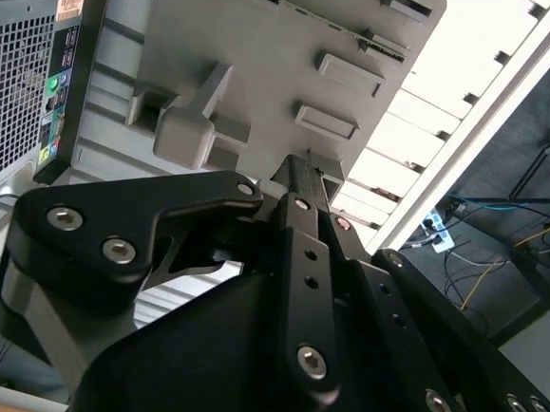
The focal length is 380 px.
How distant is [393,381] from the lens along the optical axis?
0.235 ft

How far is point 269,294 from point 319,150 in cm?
28.7

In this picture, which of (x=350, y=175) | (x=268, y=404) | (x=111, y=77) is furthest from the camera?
(x=350, y=175)

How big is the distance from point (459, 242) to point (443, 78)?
4.091 ft

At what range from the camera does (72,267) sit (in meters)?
0.068

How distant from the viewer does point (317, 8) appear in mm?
294

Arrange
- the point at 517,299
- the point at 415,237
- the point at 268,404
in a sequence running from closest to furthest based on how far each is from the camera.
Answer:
the point at 268,404 < the point at 415,237 < the point at 517,299

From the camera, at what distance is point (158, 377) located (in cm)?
5.9

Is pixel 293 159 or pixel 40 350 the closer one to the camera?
pixel 40 350

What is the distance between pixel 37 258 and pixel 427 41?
334 mm

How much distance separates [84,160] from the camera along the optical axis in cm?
38.0

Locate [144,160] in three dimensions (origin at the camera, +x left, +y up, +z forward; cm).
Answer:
(13.2, 4.6, 38.0)

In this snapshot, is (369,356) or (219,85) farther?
(219,85)

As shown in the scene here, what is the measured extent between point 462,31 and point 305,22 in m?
0.132

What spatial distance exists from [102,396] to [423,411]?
5.2 centimetres

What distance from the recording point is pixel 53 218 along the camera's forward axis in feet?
0.240

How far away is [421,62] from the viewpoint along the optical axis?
322 millimetres

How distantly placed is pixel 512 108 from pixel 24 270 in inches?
15.39

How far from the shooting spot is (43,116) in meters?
0.298

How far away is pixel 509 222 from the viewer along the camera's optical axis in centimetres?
135.5

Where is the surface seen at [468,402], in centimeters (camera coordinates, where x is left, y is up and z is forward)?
(-4.5, -4.6, 8.8)

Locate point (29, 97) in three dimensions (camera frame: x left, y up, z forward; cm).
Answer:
(17.7, 7.9, 26.6)

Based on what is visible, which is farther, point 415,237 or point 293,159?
point 415,237
